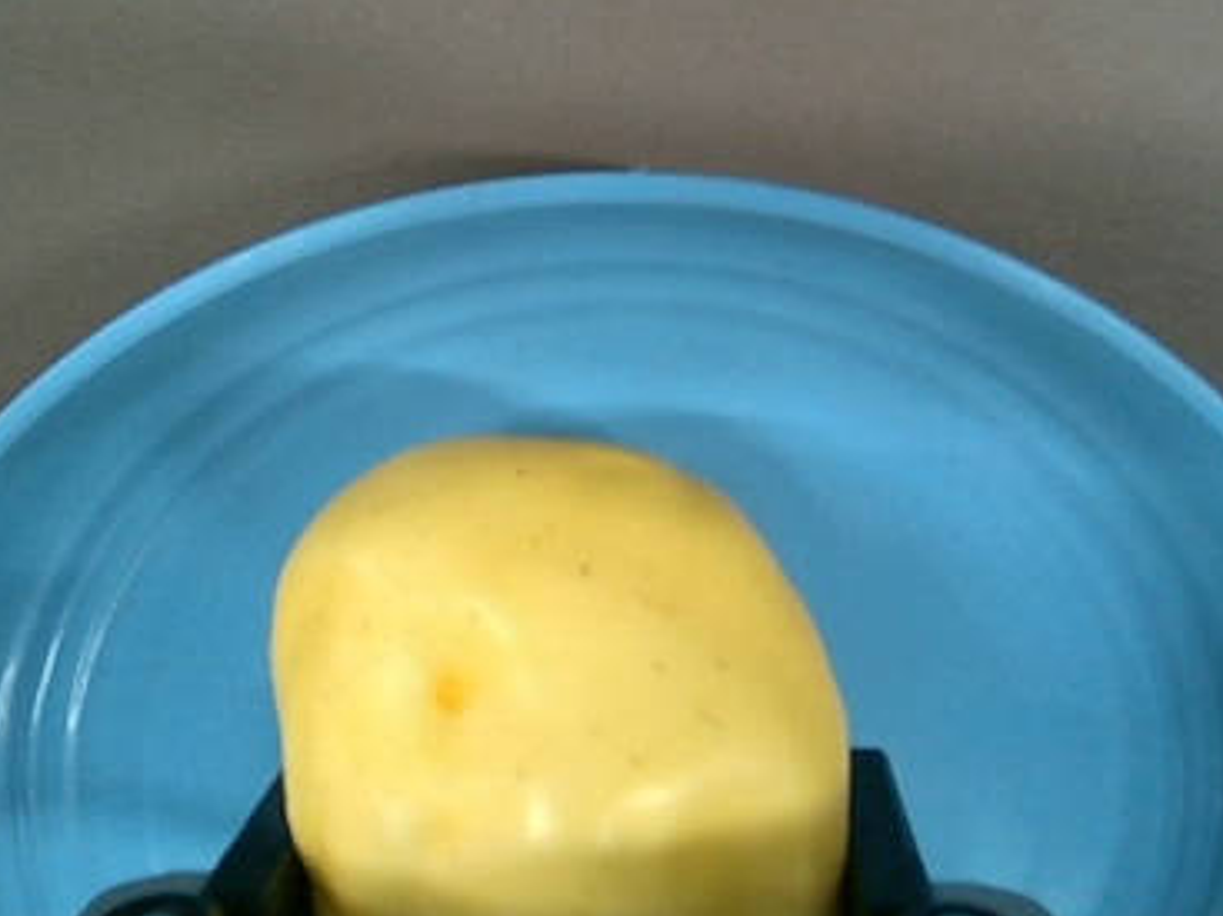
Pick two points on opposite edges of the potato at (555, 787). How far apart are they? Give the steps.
Real size ≈ 5.7 cm
Edges: (284, 787), (844, 787)
Size in the image = 844 − 284 = 560 px
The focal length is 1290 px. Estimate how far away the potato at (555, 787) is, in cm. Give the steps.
Distance = focal length × real size ÷ size in the image = 1290 × 5.7 ÷ 560 = 13.1 cm
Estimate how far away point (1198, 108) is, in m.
0.154
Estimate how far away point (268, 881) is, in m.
0.125
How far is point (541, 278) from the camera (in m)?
0.148
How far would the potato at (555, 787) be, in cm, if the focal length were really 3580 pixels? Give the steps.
Distance = focal length × real size ÷ size in the image = 3580 × 5.7 ÷ 560 = 36.4 cm
